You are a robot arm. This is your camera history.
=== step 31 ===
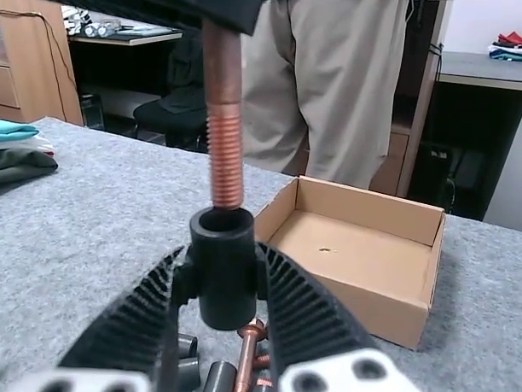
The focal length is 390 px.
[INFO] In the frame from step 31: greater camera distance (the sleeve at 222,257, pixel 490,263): pixel 490,263
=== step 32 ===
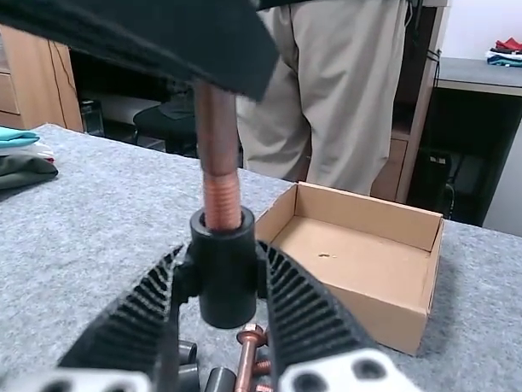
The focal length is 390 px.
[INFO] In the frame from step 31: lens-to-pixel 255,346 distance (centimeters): 24.9
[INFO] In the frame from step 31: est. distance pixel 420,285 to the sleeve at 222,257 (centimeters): 26.0
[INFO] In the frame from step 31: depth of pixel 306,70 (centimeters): 68.1
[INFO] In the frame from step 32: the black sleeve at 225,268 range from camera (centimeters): 11.7
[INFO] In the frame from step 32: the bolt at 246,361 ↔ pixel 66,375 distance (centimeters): 18.2
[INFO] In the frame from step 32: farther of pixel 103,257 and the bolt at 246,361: pixel 103,257
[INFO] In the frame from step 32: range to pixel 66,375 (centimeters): 7.4
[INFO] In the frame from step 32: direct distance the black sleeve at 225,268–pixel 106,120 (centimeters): 202.2
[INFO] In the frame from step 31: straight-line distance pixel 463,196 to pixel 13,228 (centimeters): 146.0
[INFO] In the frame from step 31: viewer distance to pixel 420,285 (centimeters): 32.3
